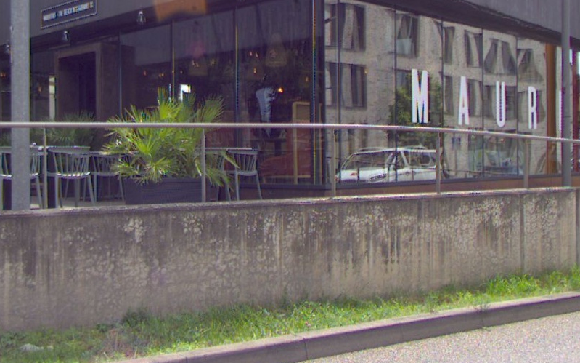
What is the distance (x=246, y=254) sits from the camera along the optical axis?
20.9 ft

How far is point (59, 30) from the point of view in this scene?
13970 mm

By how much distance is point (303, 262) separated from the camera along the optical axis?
678 cm

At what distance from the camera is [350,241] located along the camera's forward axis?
7.11 meters

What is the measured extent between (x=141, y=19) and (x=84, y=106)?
1840 millimetres

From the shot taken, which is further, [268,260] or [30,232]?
[268,260]

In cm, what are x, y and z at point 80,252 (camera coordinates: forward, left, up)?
(540, 163, -53)

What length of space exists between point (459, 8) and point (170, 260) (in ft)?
30.5

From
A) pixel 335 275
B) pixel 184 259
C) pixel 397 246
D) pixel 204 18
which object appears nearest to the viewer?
pixel 184 259

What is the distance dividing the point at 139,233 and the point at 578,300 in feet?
14.6

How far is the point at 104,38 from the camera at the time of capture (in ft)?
43.1

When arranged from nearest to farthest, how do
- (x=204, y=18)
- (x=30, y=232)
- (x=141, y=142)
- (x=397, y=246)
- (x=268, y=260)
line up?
(x=30, y=232) → (x=268, y=260) → (x=397, y=246) → (x=141, y=142) → (x=204, y=18)

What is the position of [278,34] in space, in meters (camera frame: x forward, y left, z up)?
(14.87, 0.27, 2.92)

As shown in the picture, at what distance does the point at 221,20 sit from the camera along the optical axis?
1330 cm

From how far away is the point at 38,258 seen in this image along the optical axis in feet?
17.2

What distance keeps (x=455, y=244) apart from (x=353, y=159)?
16.5ft

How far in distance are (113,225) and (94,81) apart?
8.01 m

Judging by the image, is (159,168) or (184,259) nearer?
(184,259)

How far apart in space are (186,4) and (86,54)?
3261mm

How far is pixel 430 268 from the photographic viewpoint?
25.5ft

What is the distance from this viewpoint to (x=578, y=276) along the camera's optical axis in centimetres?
819

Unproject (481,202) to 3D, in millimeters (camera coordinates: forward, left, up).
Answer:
(8211, -2033, -215)

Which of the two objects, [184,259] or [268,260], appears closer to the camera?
[184,259]
